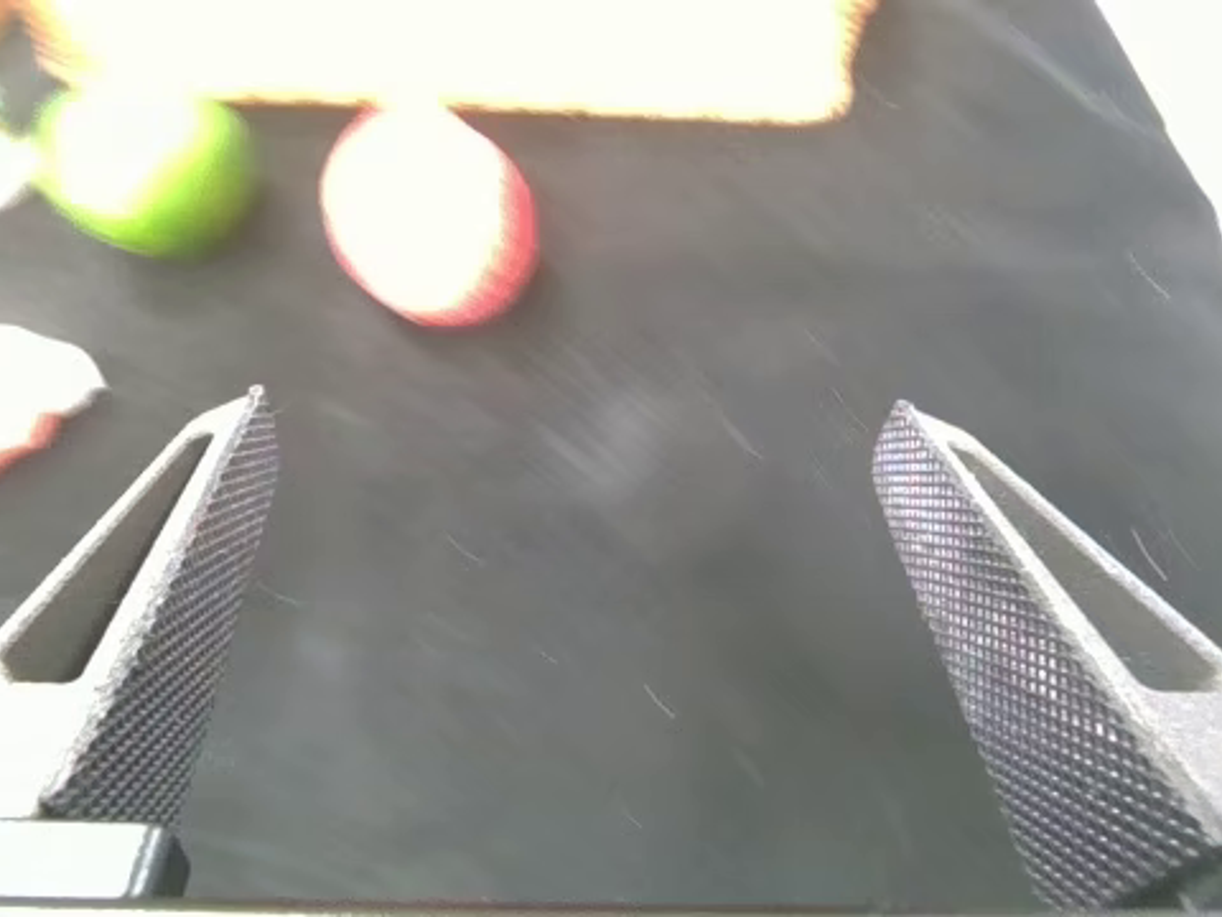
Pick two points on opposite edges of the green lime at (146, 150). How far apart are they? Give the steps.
Physical size ~ 6.5 cm
Edges: (134, 250), (154, 94)
Size in the image = sqrt((154 - 134)**2 + (250 - 94)**2) = 157 px
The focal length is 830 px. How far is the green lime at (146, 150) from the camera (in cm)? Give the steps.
Depth = focal length * physical size / size in the image = 830 * 6.5 / 157 = 34.4 cm
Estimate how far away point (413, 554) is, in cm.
28.8
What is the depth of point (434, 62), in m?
0.393
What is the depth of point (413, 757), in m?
0.254
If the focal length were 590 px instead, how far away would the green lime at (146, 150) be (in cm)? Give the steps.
Depth = focal length * physical size / size in the image = 590 * 6.5 / 157 = 24.4 cm
